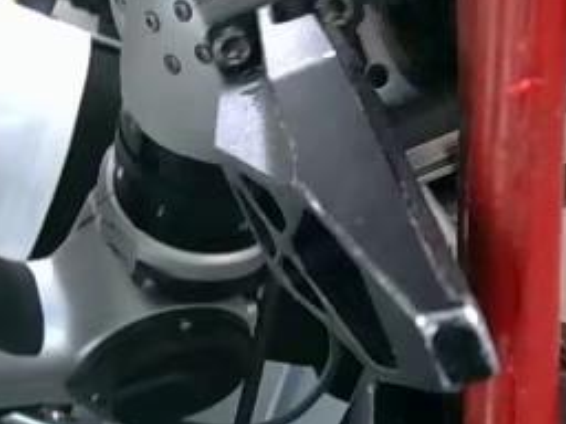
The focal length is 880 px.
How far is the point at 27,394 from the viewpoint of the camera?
0.965 feet

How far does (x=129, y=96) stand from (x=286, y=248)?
0.536 feet

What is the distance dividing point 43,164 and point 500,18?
2.573 ft

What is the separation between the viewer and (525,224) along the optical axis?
0.063 meters

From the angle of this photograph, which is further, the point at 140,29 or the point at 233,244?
the point at 233,244

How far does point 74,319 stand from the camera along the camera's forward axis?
0.298 m

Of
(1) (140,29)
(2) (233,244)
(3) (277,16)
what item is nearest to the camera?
(3) (277,16)

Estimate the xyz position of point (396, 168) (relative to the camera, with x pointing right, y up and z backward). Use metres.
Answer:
(0.011, 0.004, -0.079)

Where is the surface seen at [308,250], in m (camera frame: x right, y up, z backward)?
(0.003, -0.004, -0.085)

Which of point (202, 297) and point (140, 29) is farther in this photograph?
point (202, 297)

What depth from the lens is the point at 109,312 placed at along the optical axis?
295 millimetres

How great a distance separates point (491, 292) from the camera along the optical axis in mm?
65

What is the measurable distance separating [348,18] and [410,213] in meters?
0.050

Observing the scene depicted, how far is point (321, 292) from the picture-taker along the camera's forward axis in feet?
0.280

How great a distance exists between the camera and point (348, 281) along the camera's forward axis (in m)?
0.077

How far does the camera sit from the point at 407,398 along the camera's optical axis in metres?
0.071
